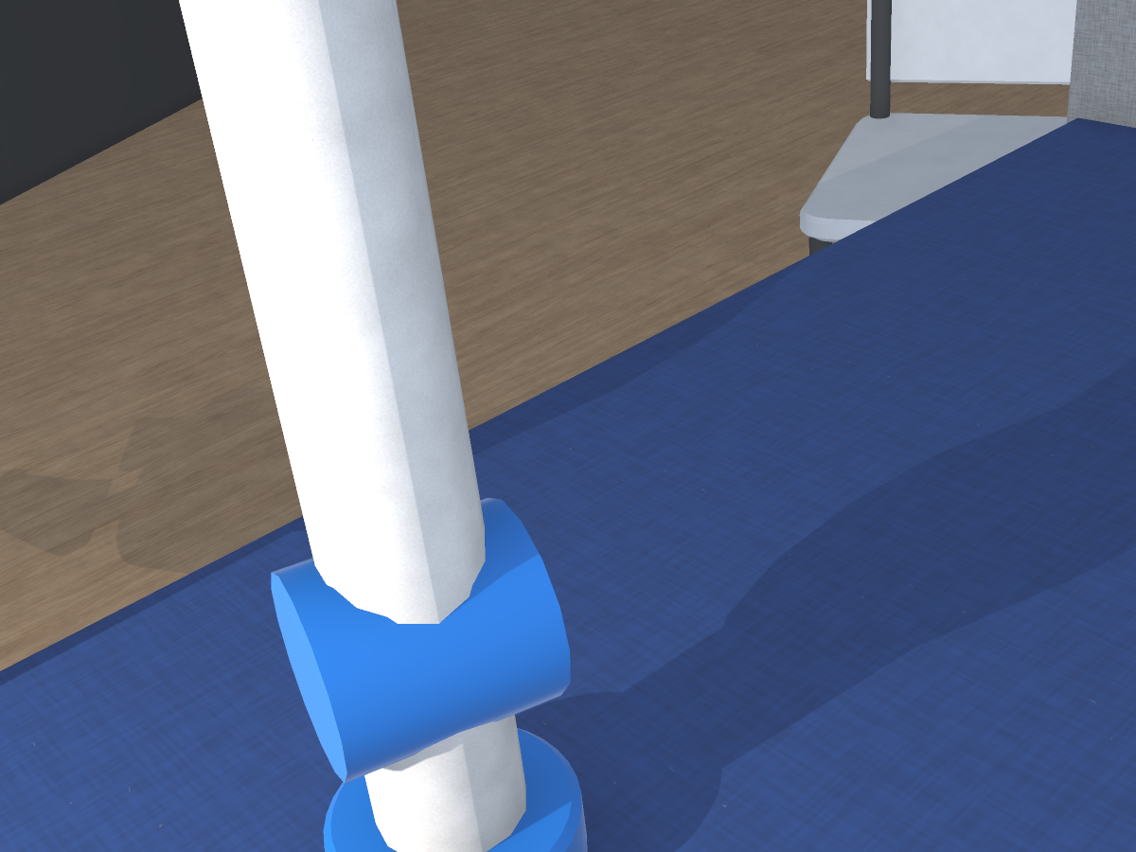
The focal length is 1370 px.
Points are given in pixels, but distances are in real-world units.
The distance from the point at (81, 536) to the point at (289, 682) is 1.4 m.
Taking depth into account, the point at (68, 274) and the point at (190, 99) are 1.3 m apart.
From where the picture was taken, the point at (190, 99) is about 4.1 m away.
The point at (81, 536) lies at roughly 2.1 m from the camera.
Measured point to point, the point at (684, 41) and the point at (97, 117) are 1.7 m apart.
